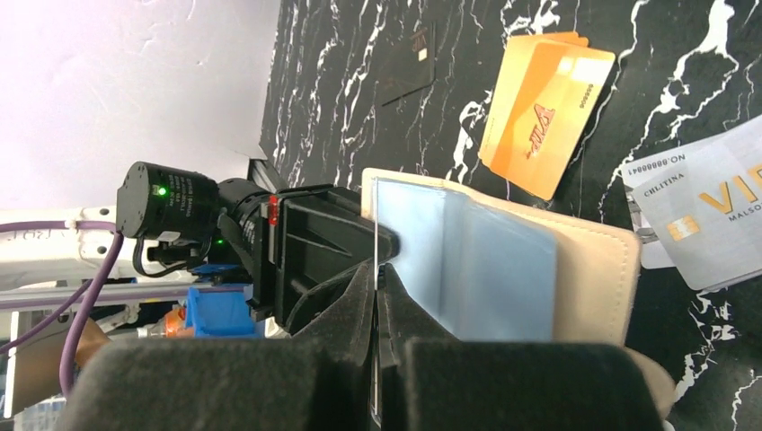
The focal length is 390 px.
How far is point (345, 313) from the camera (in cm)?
9.3
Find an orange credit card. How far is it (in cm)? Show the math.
Position in the image: (570, 67)
Edge pixels: (516, 183), (578, 46)
Size in pixels = sqrt((578 - 516)^2 + (183 - 46)^2) = 150 px
Physical size: about 8.6 cm
Depth = focal length * physical size / size in pixels = 390 * 8.6 / 150 = 22.4 cm
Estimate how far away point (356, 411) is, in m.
0.055
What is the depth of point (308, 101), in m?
0.580
